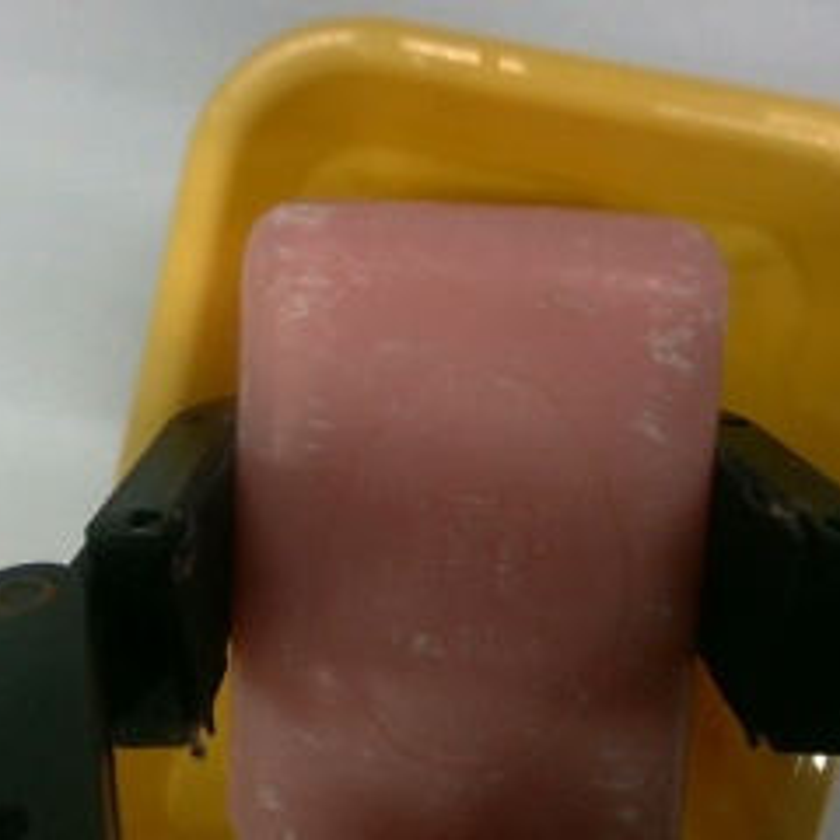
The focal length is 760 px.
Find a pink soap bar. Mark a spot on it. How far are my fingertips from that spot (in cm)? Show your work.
Where the fingertips would meet: at (437, 463), depth ~ 11.2 cm
Pink soap bar: at (477, 365), depth ~ 6.9 cm
Forward = object depth - fingertip depth = 6.9 - 11.2 = -4.3 cm
Right of the fingertips ~ 0.0 cm
Down from the fingertips ~ -1.1 cm
Total distance = sqrt(forward**2 + right**2 + down**2) = sqrt((-4.3)**2 + 0.0**2 + (-1.1)**2) = 4.4 cm
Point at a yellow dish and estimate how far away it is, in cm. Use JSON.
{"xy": [376, 110], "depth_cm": 9.6}
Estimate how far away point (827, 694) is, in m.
0.066
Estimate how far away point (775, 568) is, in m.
0.066
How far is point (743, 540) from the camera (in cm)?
6.9
